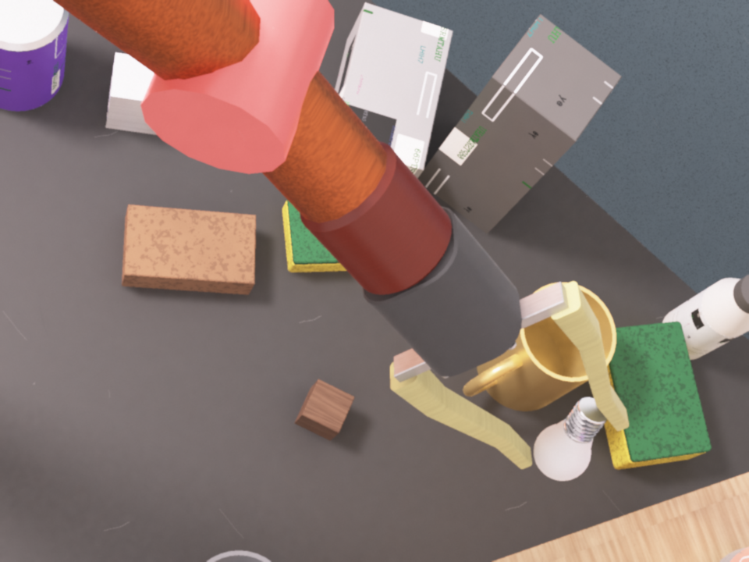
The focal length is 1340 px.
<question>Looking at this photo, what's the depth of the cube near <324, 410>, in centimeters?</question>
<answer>101 centimetres</answer>
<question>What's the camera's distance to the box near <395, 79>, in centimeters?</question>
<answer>107 centimetres</answer>
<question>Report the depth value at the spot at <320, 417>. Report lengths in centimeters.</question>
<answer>101 centimetres</answer>
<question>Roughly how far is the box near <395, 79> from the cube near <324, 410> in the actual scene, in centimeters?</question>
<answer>27 centimetres</answer>
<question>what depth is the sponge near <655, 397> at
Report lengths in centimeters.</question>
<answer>107 centimetres</answer>
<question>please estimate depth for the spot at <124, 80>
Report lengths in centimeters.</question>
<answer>102 centimetres</answer>
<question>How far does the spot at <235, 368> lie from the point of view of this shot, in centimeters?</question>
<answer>103 centimetres</answer>
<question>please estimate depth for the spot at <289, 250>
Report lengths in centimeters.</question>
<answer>106 centimetres</answer>
